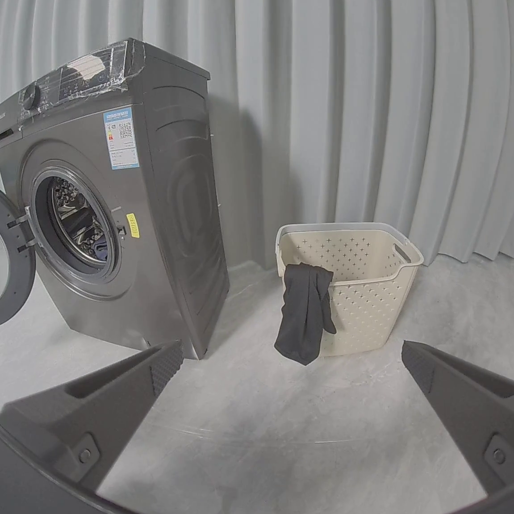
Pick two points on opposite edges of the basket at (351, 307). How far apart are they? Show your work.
Actual span ≈ 41.3 cm
Edge pixels: (348, 223), (353, 353)
Span in the image = √((353 - 348)² + (353 - 223)²) = 130 px
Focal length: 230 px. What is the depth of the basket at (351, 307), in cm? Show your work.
Depth = focal length × actual span / span in the image = 230 × 41.3 / 130 = 73.1 cm
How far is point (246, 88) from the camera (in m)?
0.800
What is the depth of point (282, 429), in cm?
46.7
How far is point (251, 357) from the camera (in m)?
0.671
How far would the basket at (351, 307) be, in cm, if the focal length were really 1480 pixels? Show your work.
Depth = focal length × actual span / span in the image = 1480 × 41.3 / 130 = 470.2 cm
